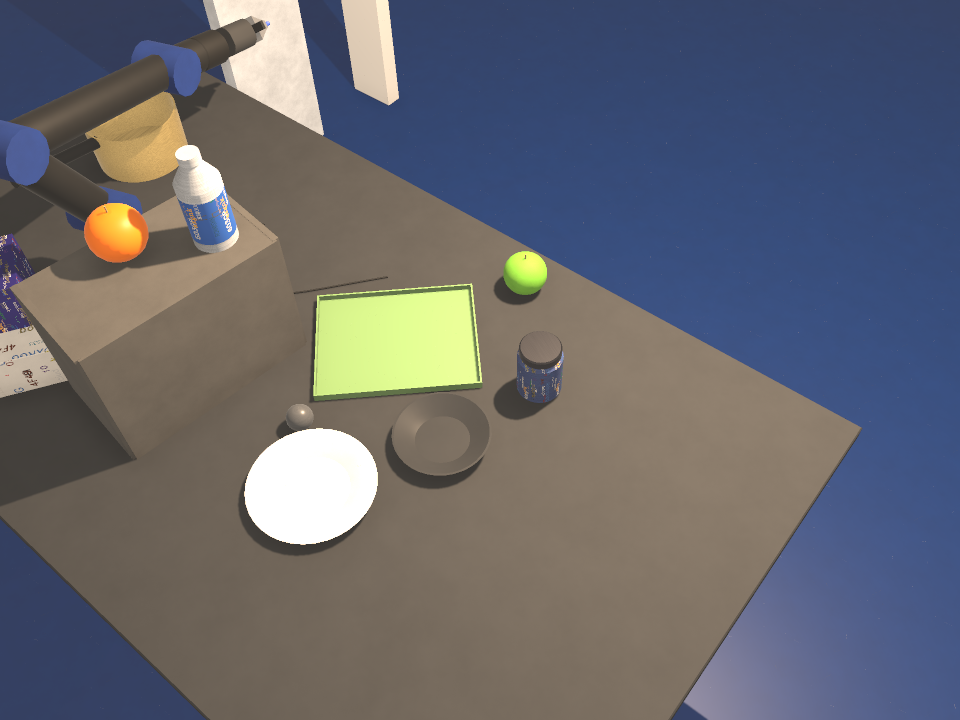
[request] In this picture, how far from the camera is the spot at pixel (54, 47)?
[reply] Maybe 11.4 ft.
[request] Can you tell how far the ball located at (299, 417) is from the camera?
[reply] Maybe 4.3 ft.
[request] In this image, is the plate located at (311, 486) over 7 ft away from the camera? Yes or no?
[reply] no
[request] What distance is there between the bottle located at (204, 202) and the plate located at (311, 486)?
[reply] Somewhere around 1.3 ft.
